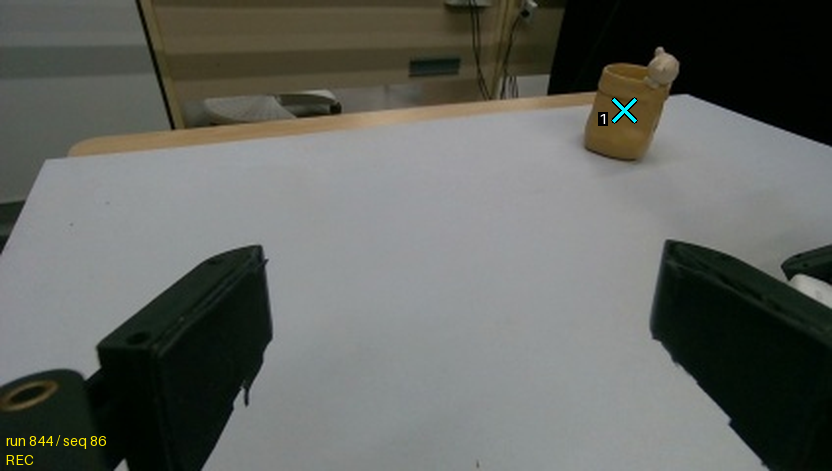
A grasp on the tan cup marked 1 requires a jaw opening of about 6.3 cm.
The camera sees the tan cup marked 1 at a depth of 41.2 cm.
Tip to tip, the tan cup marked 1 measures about 10.2 cm.
